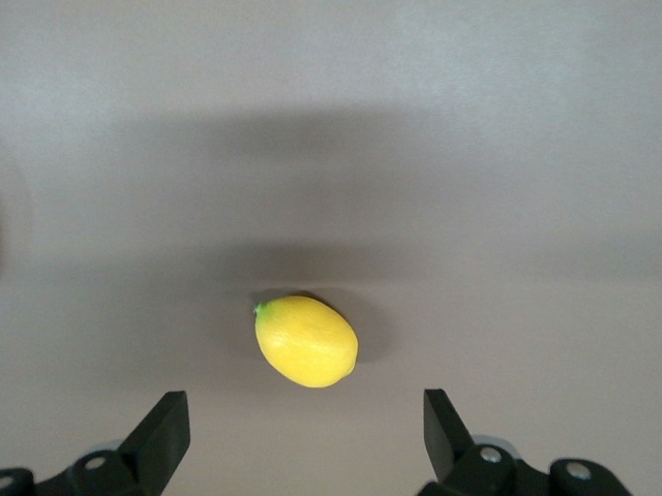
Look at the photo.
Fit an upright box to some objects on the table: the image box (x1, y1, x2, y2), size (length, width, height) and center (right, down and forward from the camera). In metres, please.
- yellow lemon: [255, 296, 358, 388]; [0.081, 0.051, 0.051]; [-0.018, 0.064, 0.308] m

